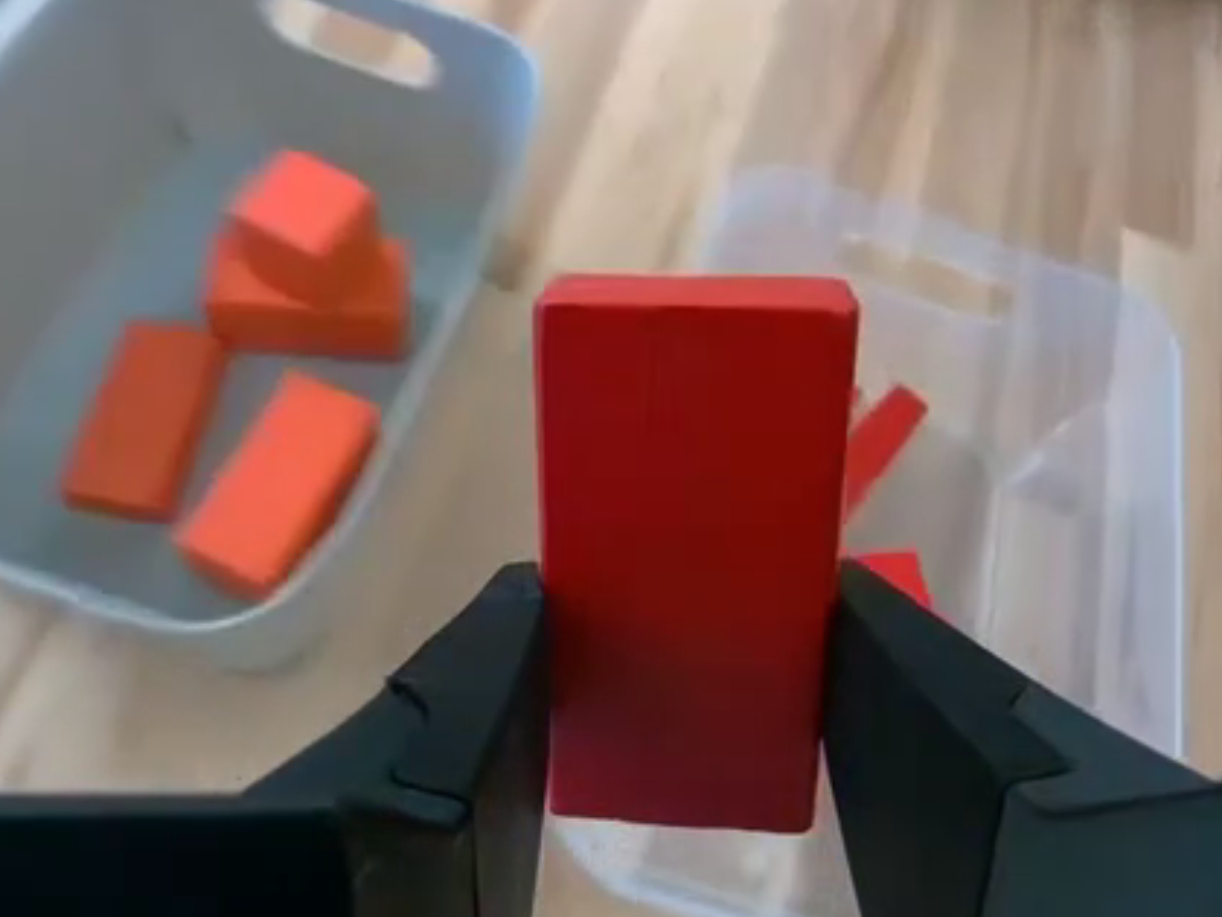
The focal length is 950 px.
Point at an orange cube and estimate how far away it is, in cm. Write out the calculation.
Pixel: (304, 213)
Endpoints: (242, 192), (380, 268)
Size in the image = sqrt((380 - 242)^2 + (268 - 192)^2) = 158 px
Actual size: about 4.4 cm
Distance = focal length * actual size / size in the image = 950 * 4.4 / 158 = 26.5 cm
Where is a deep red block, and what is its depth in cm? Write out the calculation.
Pixel: (696, 368)
Endpoints: (542, 554), (836, 554)
Size in the image = 836 - 542 = 294 px
Actual size: about 2.9 cm
Distance = focal length * actual size / size in the image = 950 * 2.9 / 294 = 9.4 cm
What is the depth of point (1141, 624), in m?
0.322
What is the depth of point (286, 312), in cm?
29.3
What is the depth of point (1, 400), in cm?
29.2
